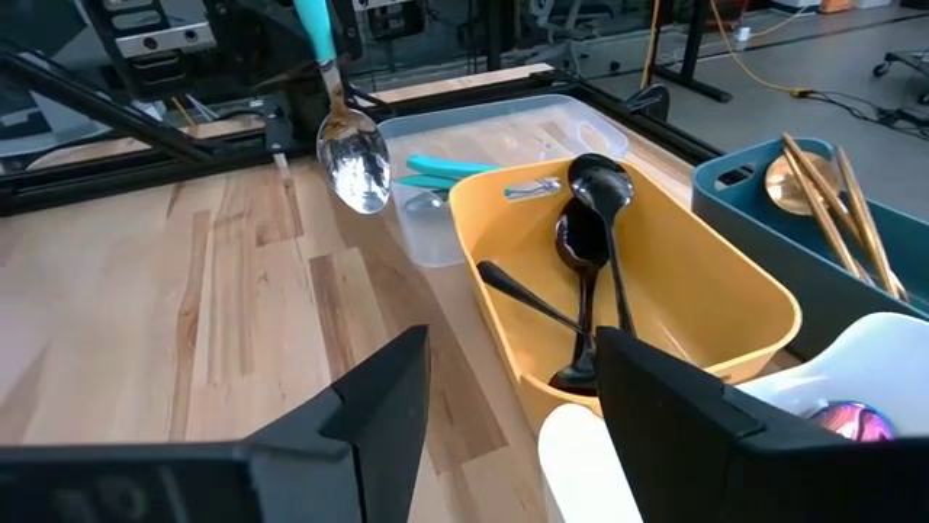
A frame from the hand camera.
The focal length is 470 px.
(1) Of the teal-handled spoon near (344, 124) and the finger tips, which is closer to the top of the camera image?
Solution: The teal-handled spoon near (344, 124).
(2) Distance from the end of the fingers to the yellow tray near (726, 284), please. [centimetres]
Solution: About 20.8 cm.
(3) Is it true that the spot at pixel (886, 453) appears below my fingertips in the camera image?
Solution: Yes.
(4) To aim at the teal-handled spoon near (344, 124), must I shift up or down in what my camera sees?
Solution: Up.
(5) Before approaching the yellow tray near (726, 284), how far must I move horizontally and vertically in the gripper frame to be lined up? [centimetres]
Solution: 13.3 cm to the right, then 5.1 cm down.
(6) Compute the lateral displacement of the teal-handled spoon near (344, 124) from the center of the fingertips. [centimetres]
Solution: 7.7 cm to the left.
